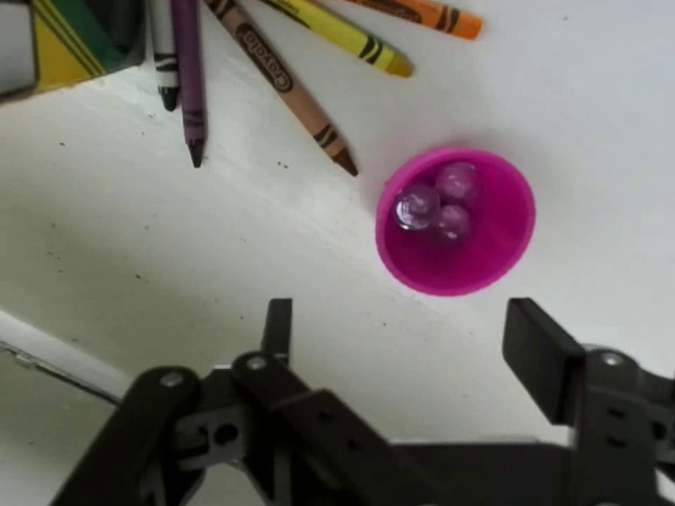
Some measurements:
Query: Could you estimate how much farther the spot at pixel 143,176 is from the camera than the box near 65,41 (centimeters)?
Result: 8.7
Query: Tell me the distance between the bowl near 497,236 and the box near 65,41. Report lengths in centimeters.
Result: 15.9
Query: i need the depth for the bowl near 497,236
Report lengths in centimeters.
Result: 20.5
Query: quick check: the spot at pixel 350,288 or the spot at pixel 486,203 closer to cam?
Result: spot at pixel 486,203
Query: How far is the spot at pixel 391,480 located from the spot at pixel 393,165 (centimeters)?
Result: 16.0
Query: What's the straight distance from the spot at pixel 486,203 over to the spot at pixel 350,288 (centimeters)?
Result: 7.3
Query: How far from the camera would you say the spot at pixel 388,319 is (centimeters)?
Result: 25.1
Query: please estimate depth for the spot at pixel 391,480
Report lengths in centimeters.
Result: 7.6
